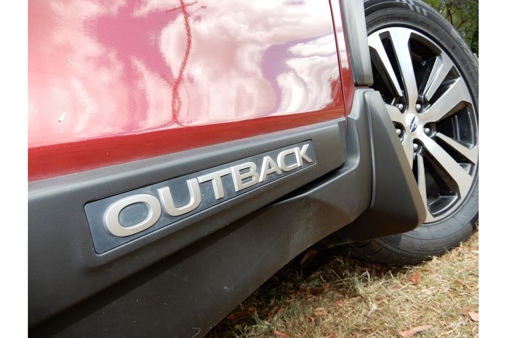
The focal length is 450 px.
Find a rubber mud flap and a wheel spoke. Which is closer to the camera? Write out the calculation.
Rubber mud flap: pixel (387, 182), depth ~ 85.1 cm
Wheel spoke: pixel (405, 64), depth ~ 103.6 cm
Comparison: 85.1 < 103.6
Closer: rubber mud flap
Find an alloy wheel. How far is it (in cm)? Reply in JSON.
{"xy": [427, 115], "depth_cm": 109.8}
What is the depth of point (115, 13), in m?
0.535
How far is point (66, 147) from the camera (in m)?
0.493
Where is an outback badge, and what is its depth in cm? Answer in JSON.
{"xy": [188, 195], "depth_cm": 54.9}
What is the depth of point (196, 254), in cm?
58.0
